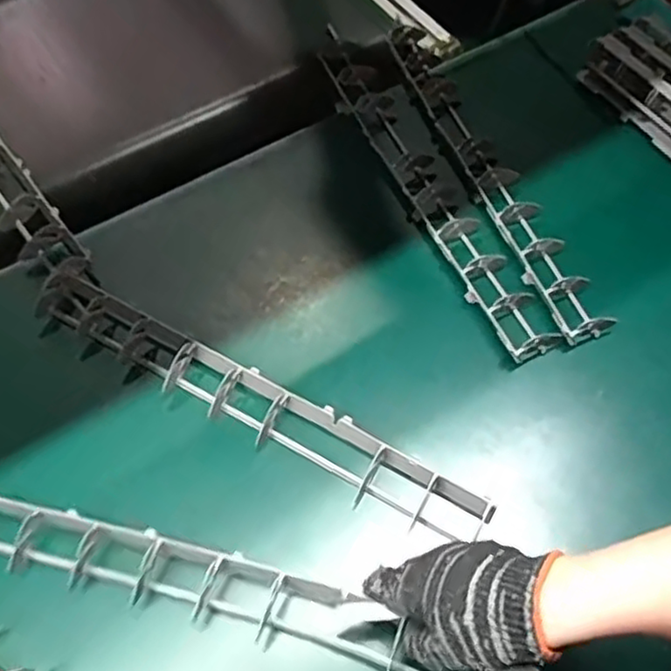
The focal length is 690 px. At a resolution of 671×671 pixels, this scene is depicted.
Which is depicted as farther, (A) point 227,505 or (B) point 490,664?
(A) point 227,505

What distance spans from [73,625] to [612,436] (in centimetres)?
43.7

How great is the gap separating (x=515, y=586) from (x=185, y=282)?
40.7 centimetres

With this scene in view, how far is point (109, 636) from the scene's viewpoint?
51.1cm

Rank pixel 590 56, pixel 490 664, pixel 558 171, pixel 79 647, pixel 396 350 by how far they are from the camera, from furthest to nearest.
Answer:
pixel 590 56
pixel 558 171
pixel 396 350
pixel 79 647
pixel 490 664

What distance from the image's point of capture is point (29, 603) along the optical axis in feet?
1.701

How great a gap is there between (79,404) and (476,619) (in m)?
0.517

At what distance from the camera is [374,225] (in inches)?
27.12

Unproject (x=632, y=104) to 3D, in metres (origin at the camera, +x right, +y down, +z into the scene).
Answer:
(0.312, -0.243, 0.703)

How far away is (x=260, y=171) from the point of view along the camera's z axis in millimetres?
705

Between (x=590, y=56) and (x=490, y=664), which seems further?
(x=590, y=56)

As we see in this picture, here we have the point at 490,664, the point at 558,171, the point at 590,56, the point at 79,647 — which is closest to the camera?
the point at 490,664

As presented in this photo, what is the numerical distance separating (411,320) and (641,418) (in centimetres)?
21.3

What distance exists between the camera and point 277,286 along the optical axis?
0.642 metres

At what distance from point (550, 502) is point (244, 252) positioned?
357mm

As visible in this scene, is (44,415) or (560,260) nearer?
(560,260)

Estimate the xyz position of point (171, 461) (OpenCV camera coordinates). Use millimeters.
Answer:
(-135, 106, 590)

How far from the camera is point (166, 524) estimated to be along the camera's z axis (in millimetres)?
593

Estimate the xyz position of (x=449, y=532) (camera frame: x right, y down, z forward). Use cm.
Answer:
(9.0, 15.4, 53.0)

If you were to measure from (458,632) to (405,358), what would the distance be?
0.823 ft

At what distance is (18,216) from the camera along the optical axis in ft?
2.239

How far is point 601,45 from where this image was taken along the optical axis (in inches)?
28.28

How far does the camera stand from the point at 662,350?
581 mm
